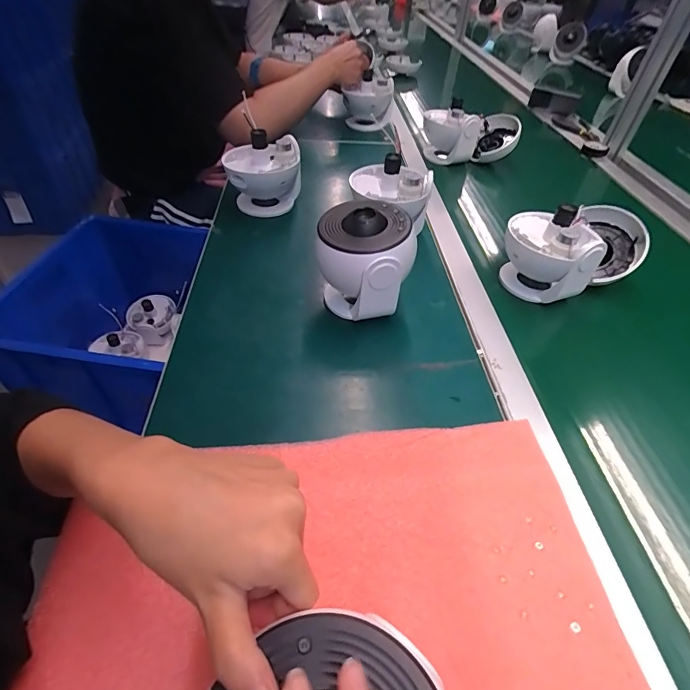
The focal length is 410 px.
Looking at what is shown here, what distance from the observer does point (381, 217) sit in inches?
17.76

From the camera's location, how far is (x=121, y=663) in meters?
0.252

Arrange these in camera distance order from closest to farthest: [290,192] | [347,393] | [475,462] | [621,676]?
[621,676] < [475,462] < [347,393] < [290,192]

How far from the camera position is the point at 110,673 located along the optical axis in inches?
9.77

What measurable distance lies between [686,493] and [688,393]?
0.128 metres

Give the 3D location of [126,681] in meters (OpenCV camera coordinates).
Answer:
(-0.132, 0.203, 0.246)

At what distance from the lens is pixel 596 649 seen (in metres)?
0.269

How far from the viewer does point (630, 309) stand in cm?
56.0

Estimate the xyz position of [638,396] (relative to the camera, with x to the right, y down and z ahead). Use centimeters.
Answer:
(39.6, 7.0, 55.0)

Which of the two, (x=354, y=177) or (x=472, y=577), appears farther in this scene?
(x=354, y=177)

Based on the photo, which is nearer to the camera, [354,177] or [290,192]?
[354,177]

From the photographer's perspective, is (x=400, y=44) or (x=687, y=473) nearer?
(x=687, y=473)

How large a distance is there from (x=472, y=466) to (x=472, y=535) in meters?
0.059

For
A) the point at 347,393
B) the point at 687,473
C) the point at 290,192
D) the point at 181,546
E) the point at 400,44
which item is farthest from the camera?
the point at 400,44

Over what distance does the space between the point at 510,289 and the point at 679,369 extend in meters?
0.237

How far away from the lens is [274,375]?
45.3cm

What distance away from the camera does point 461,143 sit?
2.649 feet

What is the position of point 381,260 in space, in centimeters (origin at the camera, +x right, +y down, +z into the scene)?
(3.8, -8.8, 42.6)

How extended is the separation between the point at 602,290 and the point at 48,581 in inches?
26.62

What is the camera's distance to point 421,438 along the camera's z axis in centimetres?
37.8

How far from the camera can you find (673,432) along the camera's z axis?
1.762 ft

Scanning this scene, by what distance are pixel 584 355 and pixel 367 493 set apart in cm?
41.0

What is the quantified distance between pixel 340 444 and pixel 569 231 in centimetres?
37.2
